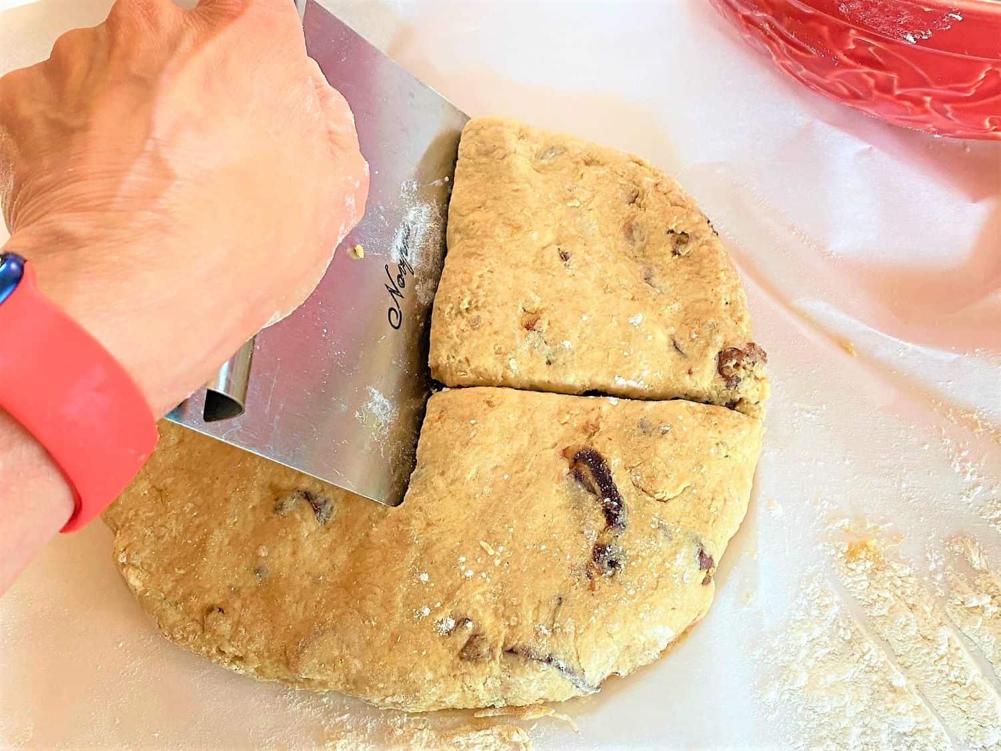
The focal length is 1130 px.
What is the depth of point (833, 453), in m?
0.526
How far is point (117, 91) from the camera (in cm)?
34.2
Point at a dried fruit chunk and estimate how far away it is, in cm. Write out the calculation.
Position in the image: (600, 484)
Endpoints: (580, 450), (624, 528)
Size in the image = sqrt((624 - 580)**2 + (528 - 450)**2) = 90 px
Physical size ~ 3.6 cm
Depth = focal length * physical size / size in the image = 1130 * 3.6 / 90 = 45.2 cm
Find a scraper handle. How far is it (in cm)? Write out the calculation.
Position in the image: (229, 386)
Endpoints: (212, 422), (251, 340)
Size in the image = sqrt((251 - 212)**2 + (422 - 340)**2) = 91 px
Physical size ~ 3.0 cm
Depth = focal length * physical size / size in the image = 1130 * 3.0 / 91 = 37.3 cm
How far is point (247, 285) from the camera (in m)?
0.344
